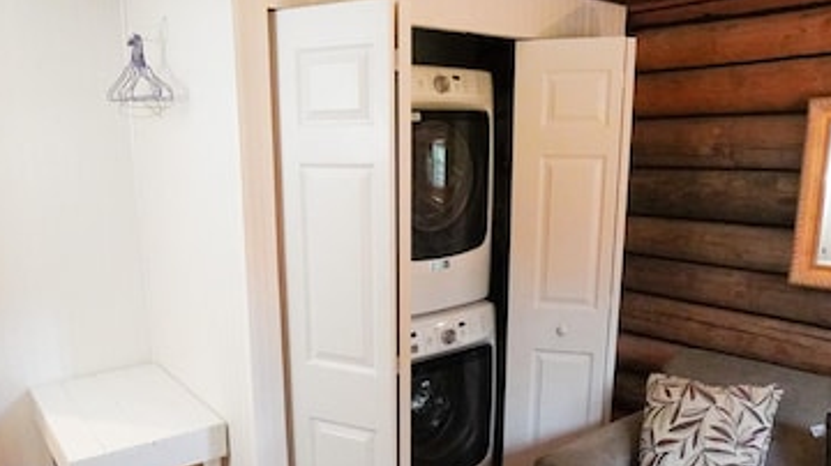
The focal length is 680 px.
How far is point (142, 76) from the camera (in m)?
2.46
